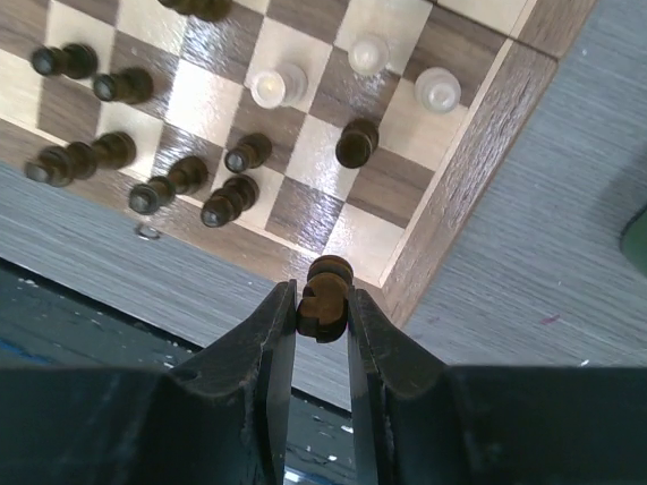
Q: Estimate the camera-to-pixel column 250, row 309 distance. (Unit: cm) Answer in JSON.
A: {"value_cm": 26.5}
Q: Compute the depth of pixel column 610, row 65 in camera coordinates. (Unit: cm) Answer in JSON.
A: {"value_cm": 18.9}
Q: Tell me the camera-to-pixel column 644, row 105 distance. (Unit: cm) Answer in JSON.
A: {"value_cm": 19.2}
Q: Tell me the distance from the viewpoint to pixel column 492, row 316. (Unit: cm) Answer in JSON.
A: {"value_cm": 24.2}
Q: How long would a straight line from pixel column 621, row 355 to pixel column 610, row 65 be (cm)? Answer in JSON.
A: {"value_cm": 15.2}
